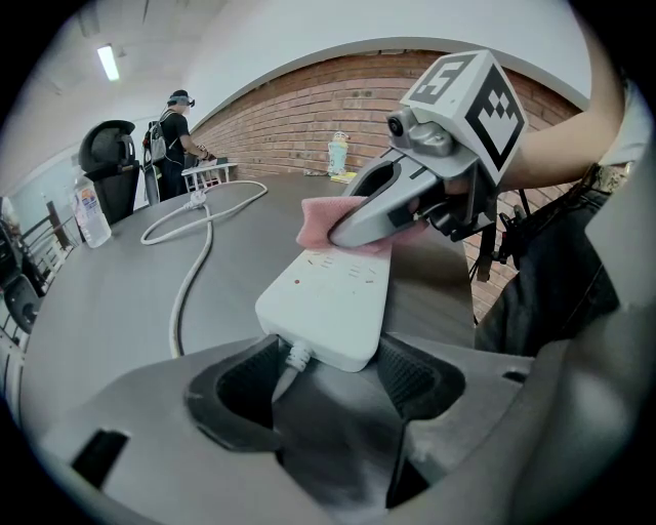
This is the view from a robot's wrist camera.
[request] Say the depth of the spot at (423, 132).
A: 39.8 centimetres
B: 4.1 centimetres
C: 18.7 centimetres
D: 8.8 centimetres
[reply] D: 8.8 centimetres
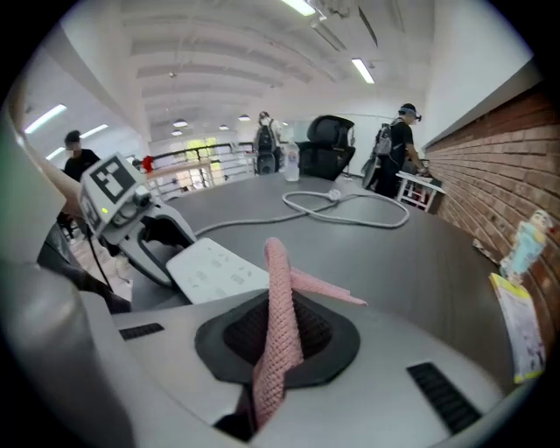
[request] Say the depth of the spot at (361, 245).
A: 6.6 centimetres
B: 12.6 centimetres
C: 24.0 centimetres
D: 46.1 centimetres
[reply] C: 24.0 centimetres
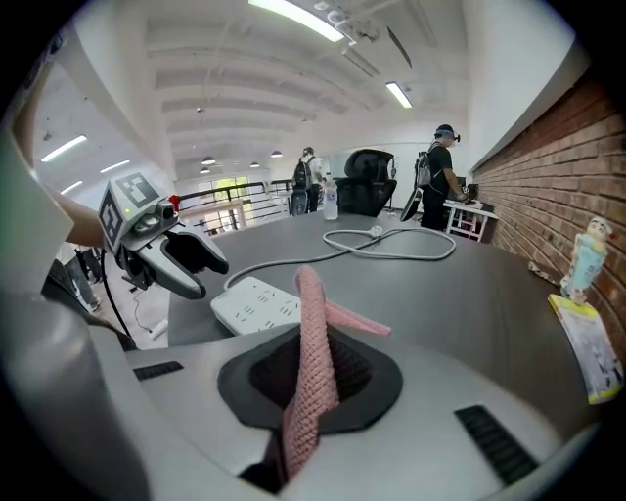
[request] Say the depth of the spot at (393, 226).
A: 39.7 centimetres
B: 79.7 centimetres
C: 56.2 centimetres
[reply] C: 56.2 centimetres
